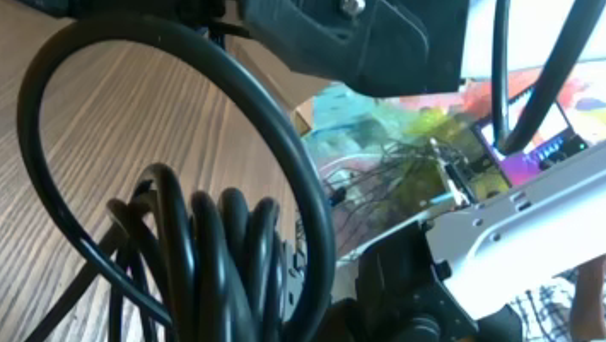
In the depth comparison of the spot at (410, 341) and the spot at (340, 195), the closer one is the spot at (410, 341).
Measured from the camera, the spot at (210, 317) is eight centimetres away.
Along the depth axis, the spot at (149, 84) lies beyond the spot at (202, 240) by forty-five centimetres.
